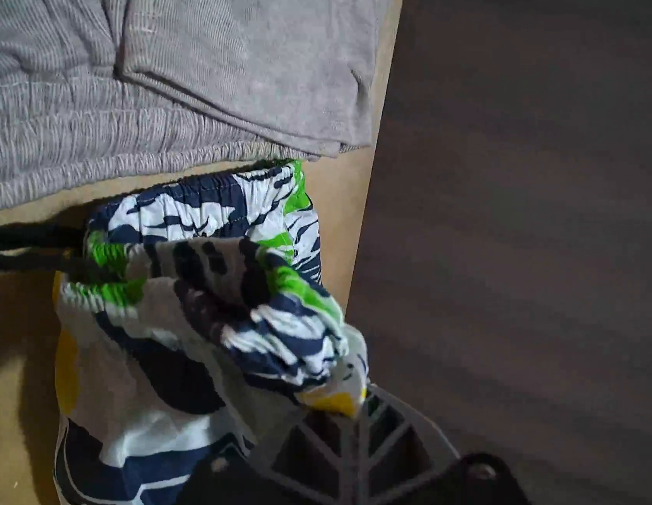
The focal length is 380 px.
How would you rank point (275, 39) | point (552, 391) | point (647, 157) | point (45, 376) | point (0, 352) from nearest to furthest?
point (0, 352)
point (45, 376)
point (275, 39)
point (647, 157)
point (552, 391)

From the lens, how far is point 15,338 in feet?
0.48

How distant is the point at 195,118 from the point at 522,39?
2.547ft

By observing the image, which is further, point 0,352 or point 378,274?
point 378,274

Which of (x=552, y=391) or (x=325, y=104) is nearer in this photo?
(x=325, y=104)

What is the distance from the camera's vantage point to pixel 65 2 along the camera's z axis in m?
0.11

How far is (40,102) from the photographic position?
4.79 inches

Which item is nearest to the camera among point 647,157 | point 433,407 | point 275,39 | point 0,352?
point 0,352

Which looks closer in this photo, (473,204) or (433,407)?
(473,204)

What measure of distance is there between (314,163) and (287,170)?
0.06 meters

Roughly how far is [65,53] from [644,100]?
0.88m

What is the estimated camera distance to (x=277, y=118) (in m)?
0.22

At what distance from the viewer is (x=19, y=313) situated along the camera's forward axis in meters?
0.15

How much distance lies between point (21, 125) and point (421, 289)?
88.8 cm

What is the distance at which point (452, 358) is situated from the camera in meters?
0.93

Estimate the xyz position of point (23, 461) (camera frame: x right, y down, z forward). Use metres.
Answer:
(-0.152, 0.100, 0.158)

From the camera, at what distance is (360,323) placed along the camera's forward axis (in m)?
1.04

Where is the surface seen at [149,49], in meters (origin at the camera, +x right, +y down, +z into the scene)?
(-0.066, -0.076, 0.137)

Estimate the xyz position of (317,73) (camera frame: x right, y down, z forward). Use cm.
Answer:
(-0.6, -11.3, 23.9)

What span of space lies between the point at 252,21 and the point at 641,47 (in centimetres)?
79.8

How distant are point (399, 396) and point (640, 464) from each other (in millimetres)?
657

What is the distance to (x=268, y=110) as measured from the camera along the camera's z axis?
21.3 cm

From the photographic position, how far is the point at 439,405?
3.232 feet
